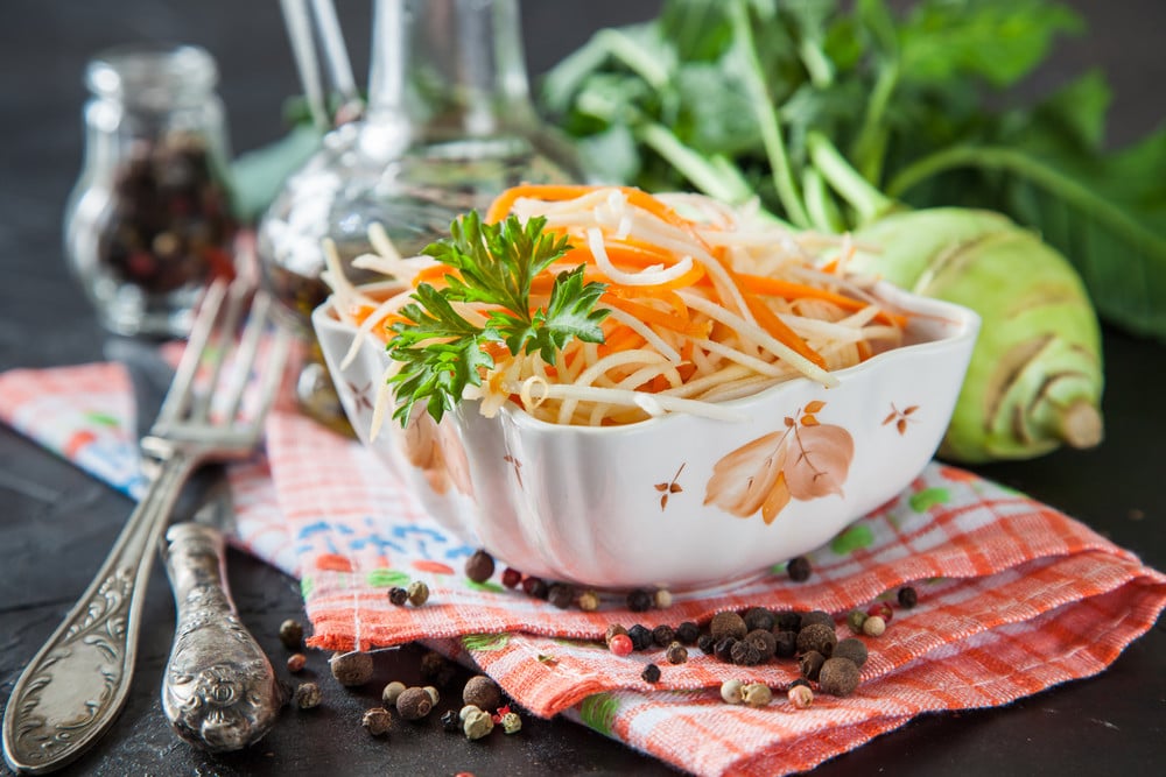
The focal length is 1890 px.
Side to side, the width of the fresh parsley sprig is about 4.0 cm.
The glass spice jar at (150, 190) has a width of 4.2 cm.
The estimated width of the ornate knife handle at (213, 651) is 1.6 cm.
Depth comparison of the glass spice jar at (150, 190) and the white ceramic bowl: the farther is the glass spice jar.
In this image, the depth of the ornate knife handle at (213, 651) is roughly 33.6 cm.
